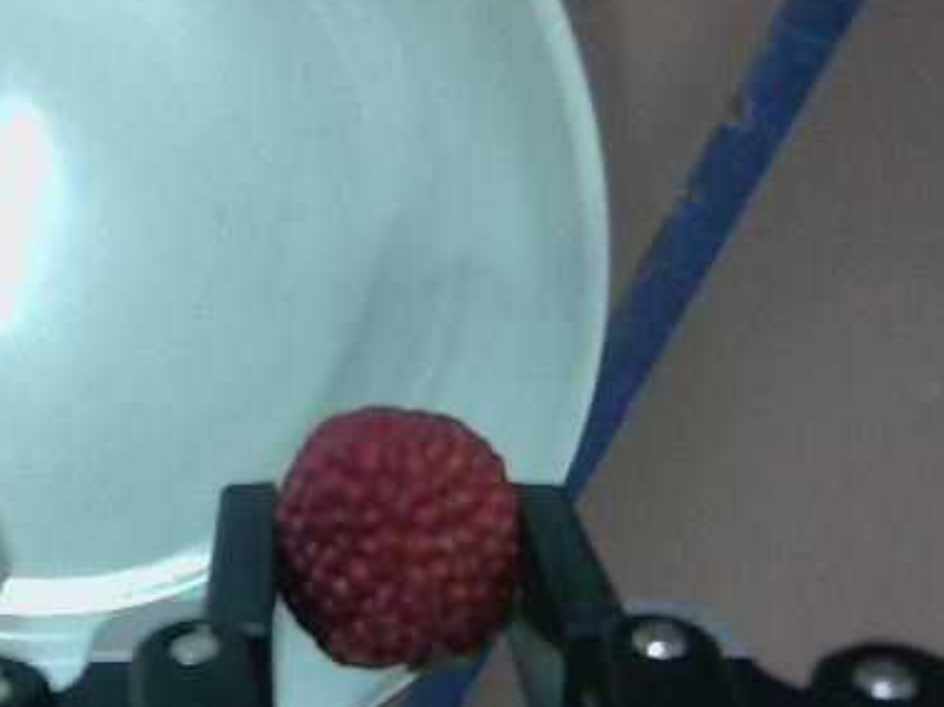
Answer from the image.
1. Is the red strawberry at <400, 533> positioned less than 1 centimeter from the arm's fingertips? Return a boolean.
false
